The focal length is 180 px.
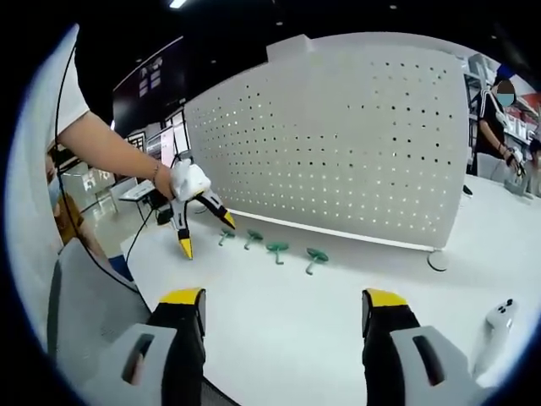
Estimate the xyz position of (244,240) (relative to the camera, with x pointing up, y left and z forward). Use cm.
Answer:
(-7.5, 8.3, 39.8)

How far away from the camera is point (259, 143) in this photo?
0.377m

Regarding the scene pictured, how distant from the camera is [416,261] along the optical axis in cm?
25.0

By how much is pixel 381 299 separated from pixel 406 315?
21 millimetres

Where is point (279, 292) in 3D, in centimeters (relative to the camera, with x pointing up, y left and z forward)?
(-13.2, 0.3, 25.7)

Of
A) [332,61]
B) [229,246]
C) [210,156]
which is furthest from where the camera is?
[210,156]

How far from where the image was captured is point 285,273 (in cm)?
29.4

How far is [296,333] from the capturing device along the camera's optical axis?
0.188m

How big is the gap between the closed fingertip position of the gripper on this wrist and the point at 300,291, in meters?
0.148

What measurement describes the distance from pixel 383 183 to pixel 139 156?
0.489 metres

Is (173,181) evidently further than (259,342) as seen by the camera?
Yes

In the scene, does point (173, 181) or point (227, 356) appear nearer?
point (227, 356)

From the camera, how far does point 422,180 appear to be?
0.751ft

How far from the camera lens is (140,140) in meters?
3.291

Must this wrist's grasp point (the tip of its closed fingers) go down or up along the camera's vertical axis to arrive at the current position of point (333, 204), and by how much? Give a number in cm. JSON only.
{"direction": "up", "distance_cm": 6.2}

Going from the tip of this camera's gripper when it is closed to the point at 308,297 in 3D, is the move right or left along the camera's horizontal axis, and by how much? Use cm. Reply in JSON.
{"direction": "right", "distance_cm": 3.0}

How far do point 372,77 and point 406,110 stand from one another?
7.5 centimetres

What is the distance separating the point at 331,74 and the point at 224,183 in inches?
15.71

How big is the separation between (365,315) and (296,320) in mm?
154

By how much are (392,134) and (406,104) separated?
5.8cm

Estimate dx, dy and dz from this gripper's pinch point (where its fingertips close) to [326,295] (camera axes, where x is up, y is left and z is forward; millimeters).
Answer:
(-76, -57, 111)

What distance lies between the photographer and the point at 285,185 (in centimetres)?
39.0

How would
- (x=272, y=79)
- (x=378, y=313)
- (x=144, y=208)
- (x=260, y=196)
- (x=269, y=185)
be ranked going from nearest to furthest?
(x=378, y=313)
(x=272, y=79)
(x=269, y=185)
(x=260, y=196)
(x=144, y=208)

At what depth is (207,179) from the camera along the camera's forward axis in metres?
0.334

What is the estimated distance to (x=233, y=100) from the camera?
35.7 centimetres

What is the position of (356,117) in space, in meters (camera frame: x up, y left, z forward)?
(0.148, -0.124, 0.249)

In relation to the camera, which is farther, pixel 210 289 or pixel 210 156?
pixel 210 156
